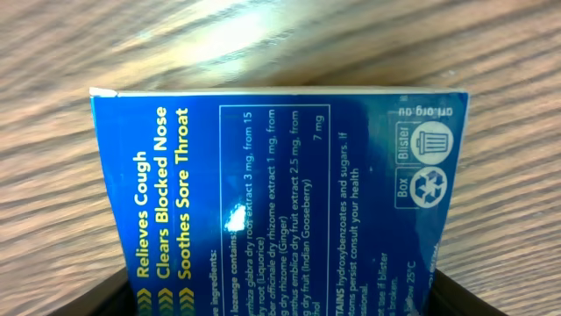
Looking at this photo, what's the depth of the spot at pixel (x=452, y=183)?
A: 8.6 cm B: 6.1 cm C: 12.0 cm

B

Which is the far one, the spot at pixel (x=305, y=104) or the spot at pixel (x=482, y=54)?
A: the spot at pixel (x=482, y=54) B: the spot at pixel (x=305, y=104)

A

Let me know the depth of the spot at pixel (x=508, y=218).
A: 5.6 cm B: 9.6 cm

B

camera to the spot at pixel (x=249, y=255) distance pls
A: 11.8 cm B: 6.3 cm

B

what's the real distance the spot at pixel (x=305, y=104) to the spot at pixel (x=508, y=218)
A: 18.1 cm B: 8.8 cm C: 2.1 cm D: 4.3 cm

B

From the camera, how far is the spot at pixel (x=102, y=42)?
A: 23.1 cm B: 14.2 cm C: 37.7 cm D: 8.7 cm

D

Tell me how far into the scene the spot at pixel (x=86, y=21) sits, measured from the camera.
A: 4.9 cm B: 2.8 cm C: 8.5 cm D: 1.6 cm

C

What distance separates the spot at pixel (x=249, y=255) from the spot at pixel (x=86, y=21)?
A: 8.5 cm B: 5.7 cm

A

